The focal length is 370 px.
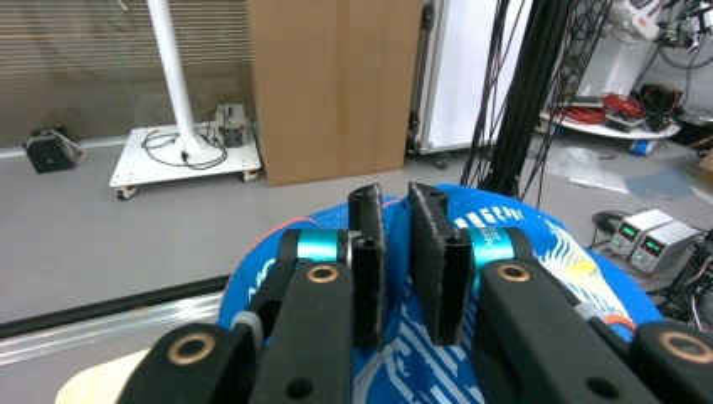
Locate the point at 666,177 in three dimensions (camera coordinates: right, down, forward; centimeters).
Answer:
(179.7, -13.8, 210.1)

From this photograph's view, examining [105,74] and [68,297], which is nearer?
[68,297]

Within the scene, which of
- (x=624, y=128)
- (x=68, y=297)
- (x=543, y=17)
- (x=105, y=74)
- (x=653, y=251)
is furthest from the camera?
(x=624, y=128)

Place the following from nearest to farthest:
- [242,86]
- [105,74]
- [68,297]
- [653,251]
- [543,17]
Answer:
[543,17], [68,297], [653,251], [105,74], [242,86]

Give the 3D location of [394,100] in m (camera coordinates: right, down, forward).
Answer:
(0.183, -0.489, 1.769)

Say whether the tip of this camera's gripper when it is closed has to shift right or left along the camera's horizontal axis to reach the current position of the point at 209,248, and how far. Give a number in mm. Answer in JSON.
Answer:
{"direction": "left", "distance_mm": 568}

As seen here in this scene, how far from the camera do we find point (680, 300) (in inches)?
48.91

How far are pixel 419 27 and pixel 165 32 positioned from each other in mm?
1080

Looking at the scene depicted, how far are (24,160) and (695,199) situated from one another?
348.0 cm

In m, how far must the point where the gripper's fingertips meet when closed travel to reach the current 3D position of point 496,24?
1.032

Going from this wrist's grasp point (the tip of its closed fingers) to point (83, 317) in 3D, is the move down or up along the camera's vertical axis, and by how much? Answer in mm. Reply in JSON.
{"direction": "down", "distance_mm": 349}

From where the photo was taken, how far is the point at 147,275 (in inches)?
49.66

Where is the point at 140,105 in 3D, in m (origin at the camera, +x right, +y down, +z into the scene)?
(-1.151, -0.512, 1.935)

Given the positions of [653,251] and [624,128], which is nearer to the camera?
[653,251]

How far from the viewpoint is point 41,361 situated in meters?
0.999

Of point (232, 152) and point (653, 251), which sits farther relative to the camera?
point (232, 152)

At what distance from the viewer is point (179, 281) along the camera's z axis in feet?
4.083

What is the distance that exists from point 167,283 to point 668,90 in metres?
3.259

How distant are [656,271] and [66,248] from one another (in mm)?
2241

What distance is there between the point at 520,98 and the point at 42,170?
6.906ft

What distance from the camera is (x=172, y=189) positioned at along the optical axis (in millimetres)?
1698

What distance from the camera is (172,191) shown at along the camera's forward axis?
5.542ft

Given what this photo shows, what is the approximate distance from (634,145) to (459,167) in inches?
51.14

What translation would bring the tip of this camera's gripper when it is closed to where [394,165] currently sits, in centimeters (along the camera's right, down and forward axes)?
(19.4, -19.7, 185.8)

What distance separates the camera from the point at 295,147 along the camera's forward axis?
1720 millimetres

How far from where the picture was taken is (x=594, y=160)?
2.242 meters

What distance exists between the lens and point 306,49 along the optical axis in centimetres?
152.3
